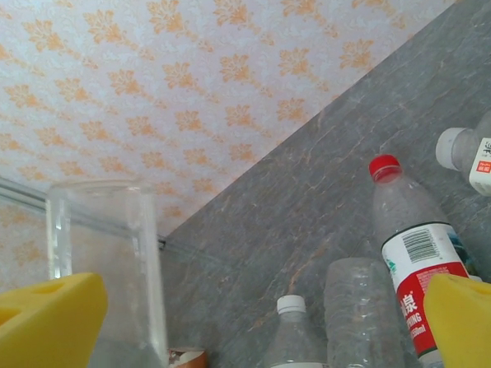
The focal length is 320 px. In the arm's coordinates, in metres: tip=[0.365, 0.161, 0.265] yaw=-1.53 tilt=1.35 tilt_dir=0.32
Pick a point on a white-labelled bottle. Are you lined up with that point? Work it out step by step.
White-labelled bottle: at (418, 238)
Going straight down, the gripper lands: below the picture
Offset right in the picture ~ -0.027 m
Offset up in the picture ~ 0.101 m
Picture right, in the arm's axes = (cos(yaw), sin(yaw)) = (cos(-1.53), sin(-1.53)) = (0.041, -0.999)
Picture up, in the arm's axes = (-sin(yaw), cos(yaw)) = (0.999, 0.041)
Move = offset right * picture right + offset up * picture up = -0.027 * (0.041, -0.999) + 0.101 * (0.999, 0.041) = (0.100, 0.031) m
Target = tip + move = (0.365, 0.161) + (0.100, 0.031) = (0.465, 0.192) m
Distance to move = sqrt(0.100**2 + 0.031**2) = 0.105 m
Lined up (within 0.02 m)? 0.105 >= 0.02, so no
